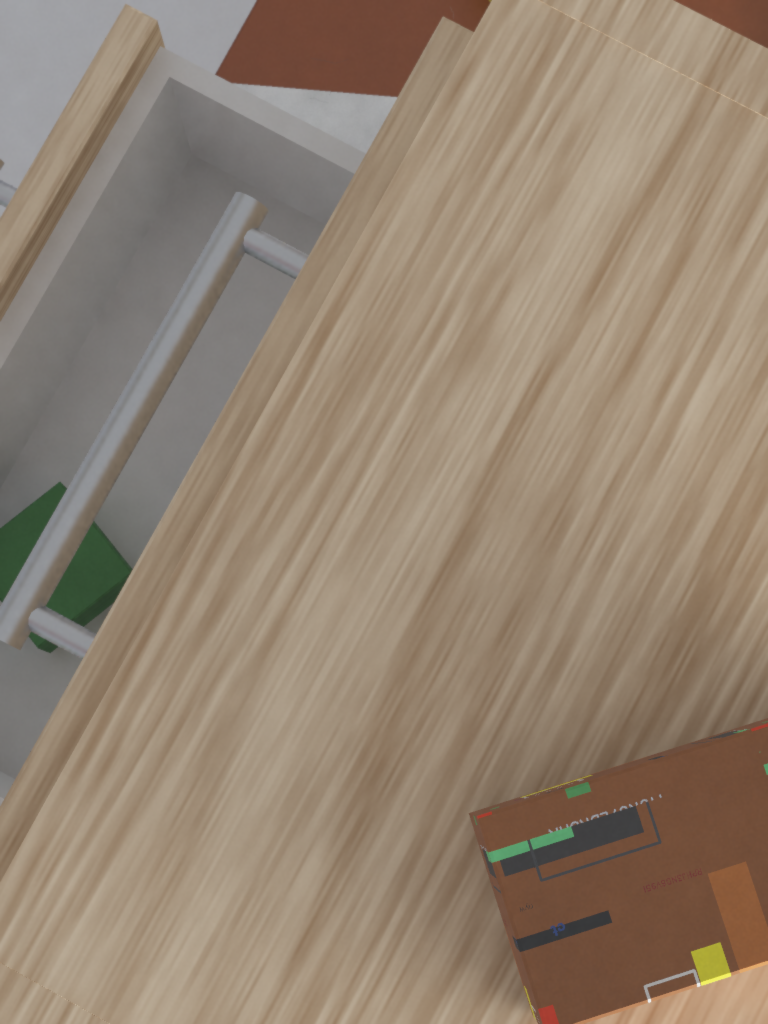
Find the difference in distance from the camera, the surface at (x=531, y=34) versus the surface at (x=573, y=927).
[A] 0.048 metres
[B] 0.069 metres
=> B
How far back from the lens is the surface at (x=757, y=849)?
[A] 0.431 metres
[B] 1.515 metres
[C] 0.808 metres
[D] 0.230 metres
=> A
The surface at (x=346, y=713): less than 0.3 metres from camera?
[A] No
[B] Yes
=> A
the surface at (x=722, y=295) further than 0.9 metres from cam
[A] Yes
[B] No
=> B
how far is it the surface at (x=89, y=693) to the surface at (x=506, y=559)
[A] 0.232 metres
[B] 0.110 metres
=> B
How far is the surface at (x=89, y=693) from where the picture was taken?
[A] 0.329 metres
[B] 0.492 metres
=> B
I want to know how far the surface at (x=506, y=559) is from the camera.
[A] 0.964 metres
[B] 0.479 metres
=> B
